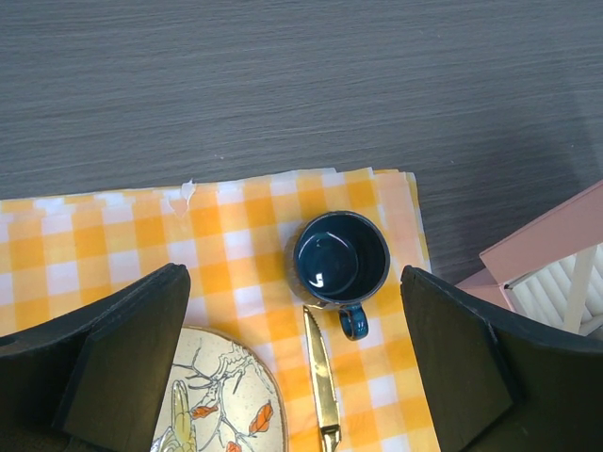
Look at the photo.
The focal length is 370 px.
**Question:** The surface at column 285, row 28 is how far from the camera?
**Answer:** 39.4 centimetres

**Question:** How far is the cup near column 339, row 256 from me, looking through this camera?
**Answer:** 34.4 centimetres

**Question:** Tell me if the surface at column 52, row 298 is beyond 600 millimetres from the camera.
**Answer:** No

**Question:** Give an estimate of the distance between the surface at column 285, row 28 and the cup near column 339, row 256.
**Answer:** 25.1 centimetres

